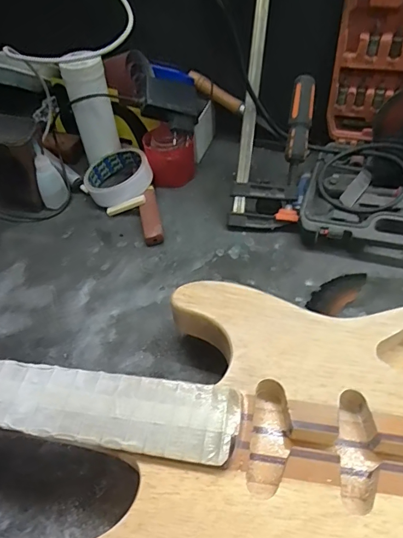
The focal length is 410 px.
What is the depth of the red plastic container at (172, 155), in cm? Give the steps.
Edge pixels: (166, 124), (166, 188)
Real size ≈ 8.6 cm
Apparent size = 188 - 124 = 64 px
Depth = focal length × real size / apparent size = 410 × 8.6 / 64 = 55.1 cm
